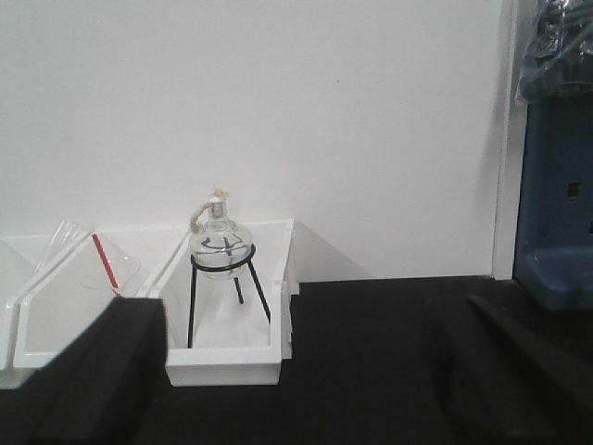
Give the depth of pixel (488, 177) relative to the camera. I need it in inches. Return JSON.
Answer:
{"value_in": 24.5}
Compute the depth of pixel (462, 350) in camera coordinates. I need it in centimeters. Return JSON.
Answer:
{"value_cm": 8.9}
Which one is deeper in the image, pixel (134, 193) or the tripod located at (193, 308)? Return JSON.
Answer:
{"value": "pixel (134, 193)"}
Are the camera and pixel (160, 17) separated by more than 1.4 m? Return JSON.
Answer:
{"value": false}
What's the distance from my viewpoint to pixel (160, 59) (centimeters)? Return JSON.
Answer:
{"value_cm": 59.5}
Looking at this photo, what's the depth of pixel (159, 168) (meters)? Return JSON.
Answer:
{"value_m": 0.654}
